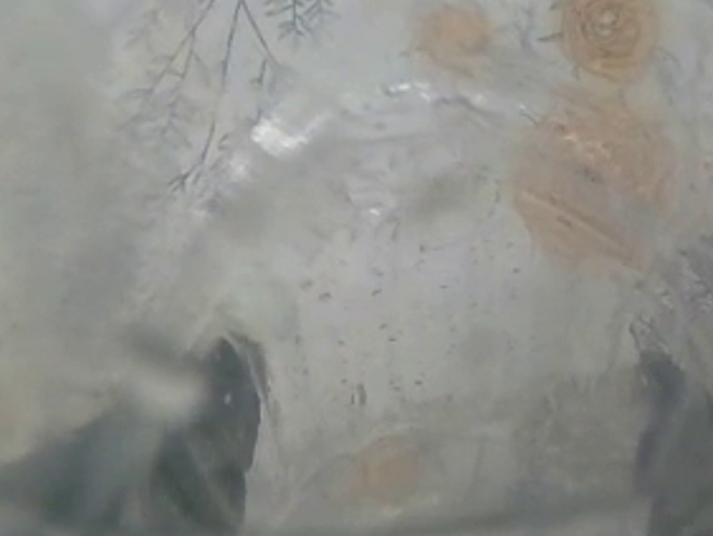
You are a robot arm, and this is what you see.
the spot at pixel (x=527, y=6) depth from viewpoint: 23.4cm
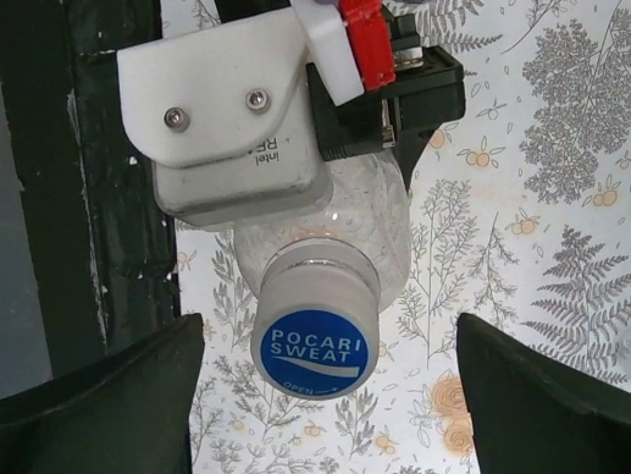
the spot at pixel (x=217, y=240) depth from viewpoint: 38.0cm
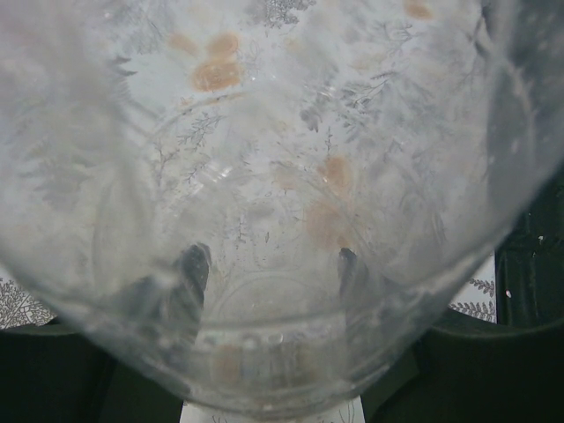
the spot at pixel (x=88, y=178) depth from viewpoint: 26.6cm
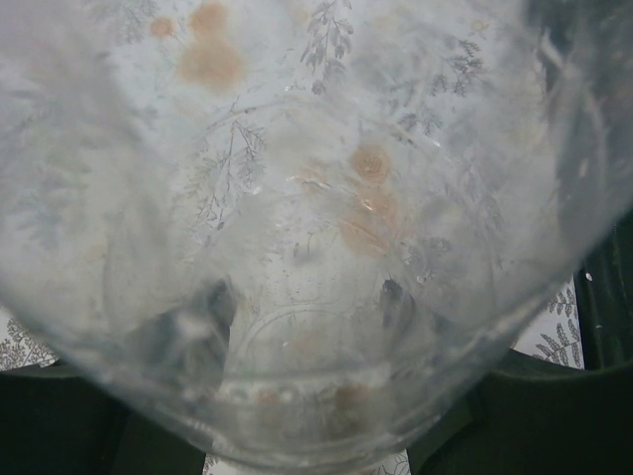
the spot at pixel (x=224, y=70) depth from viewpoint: 27.8cm
